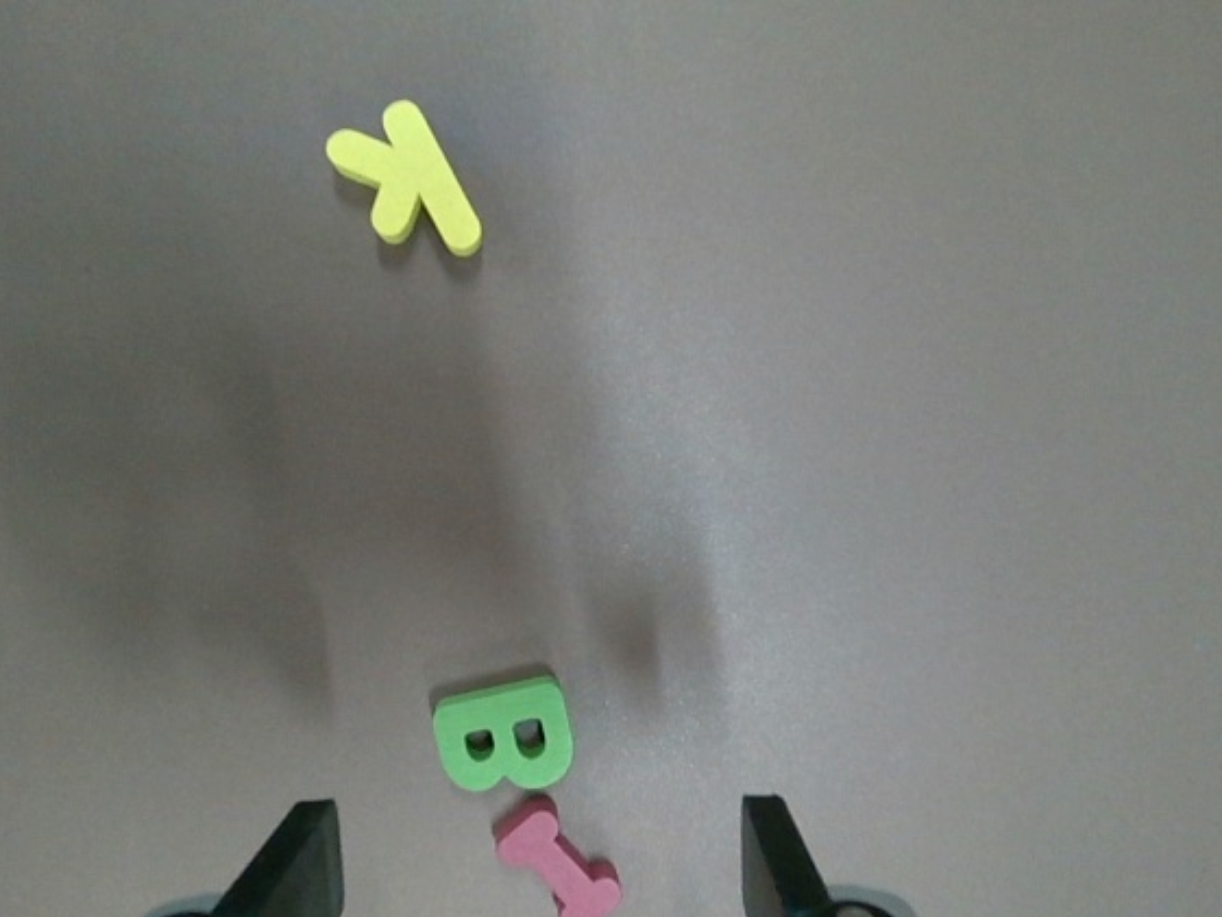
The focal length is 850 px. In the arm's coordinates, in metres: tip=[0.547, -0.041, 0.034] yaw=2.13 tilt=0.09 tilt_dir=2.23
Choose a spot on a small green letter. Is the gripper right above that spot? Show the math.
Small green letter: at (502, 730)
Spot straight below the gripper: (537, 766)
Offset right in the picture ~ -0.008 m
Offset up in the picture ~ 0.010 m
Picture right, in the arm's axes = (cos(yaw), sin(yaw)) = (cos(2.13), sin(2.13)) = (-0.531, 0.848)
Picture up, in the arm's axes = (-sin(yaw), cos(yaw)) = (-0.848, -0.531)
Move = offset right * picture right + offset up * picture up = -0.008 * (-0.531, 0.848) + 0.010 * (-0.848, -0.531) = (-0.004, -0.012) m
New position = tip + move = (0.547, -0.041) + (-0.004, -0.012) = (0.543, -0.053) m
Length of the move = sqrt((-0.004)**2 + (-0.012)**2) = 0.013 m
Lined up (within 0.02 m)? 0.013 < 0.02, so yes
